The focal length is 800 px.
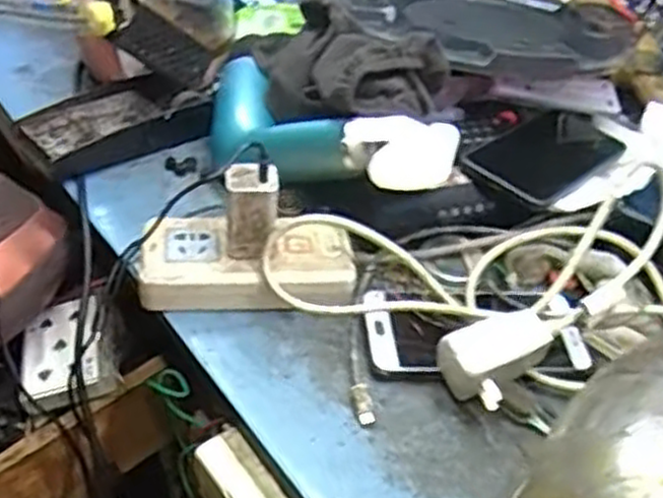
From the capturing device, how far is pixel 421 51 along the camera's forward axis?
1.936 ft

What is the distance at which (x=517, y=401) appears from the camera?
519 mm

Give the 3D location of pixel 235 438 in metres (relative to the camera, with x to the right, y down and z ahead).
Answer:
(-0.062, 0.121, 0.510)

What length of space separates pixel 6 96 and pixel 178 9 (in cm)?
19.6

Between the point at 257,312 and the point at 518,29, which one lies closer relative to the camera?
the point at 257,312

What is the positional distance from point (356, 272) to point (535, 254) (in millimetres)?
144

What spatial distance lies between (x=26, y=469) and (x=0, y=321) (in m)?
0.115

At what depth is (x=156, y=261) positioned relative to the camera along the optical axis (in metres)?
0.550

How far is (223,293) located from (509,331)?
192 millimetres

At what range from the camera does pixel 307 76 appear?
2.104 ft

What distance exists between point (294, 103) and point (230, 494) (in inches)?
12.31

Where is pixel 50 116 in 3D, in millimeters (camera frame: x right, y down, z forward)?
(-245, -116, 691)

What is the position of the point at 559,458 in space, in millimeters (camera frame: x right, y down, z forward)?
(106, 97, 372)

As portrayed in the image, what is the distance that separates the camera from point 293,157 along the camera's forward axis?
2.014 ft

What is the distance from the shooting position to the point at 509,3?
0.814 meters

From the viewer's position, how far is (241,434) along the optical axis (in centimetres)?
51.0

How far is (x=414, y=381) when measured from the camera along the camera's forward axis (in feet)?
1.737

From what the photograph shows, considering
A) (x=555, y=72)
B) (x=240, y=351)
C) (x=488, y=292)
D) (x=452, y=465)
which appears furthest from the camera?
(x=555, y=72)

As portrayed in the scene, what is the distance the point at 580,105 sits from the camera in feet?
2.644

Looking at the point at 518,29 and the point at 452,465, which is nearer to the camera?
the point at 452,465

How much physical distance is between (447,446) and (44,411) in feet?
1.017

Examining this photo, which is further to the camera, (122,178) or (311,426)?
(122,178)

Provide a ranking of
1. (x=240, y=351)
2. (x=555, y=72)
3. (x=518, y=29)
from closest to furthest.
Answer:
(x=240, y=351), (x=555, y=72), (x=518, y=29)
